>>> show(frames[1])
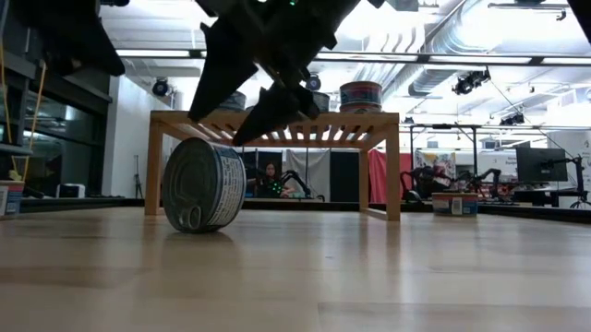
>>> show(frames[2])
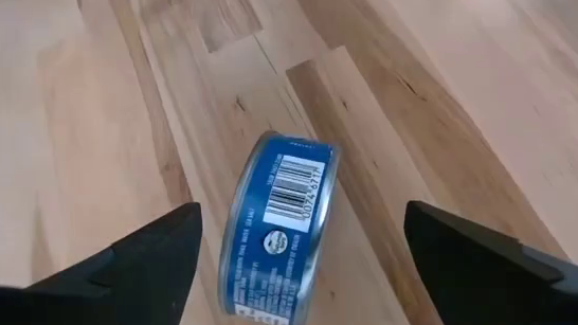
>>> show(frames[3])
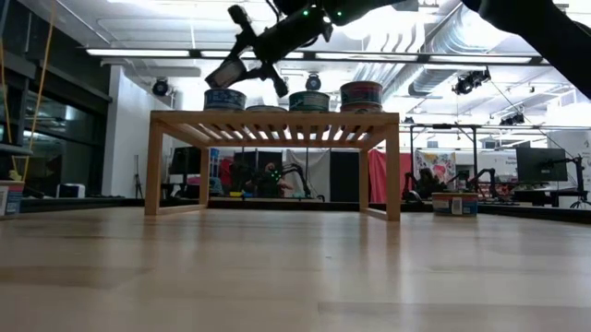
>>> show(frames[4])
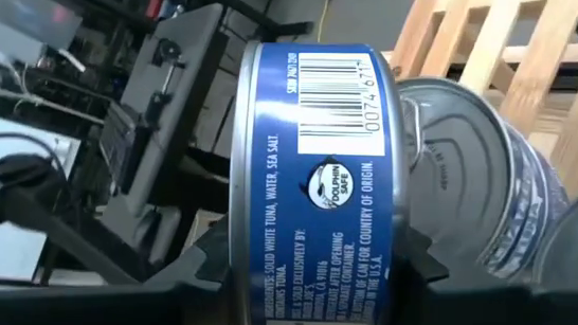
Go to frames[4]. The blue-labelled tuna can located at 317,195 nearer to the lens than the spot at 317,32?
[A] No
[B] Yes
[B] Yes
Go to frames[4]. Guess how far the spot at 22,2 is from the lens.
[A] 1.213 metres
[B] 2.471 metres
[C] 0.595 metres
[C] 0.595 metres
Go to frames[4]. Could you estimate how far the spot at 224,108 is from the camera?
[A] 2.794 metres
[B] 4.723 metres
[A] 2.794 metres
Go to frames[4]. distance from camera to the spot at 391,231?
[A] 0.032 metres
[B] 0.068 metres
[B] 0.068 metres
